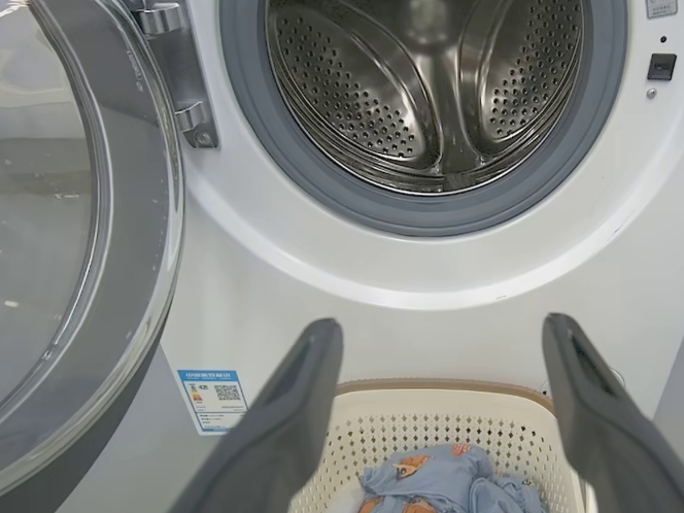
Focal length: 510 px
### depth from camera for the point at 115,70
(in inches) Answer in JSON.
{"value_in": 11.6}

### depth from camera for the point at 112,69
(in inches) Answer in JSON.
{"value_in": 11.7}

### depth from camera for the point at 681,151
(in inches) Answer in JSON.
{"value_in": 15.5}

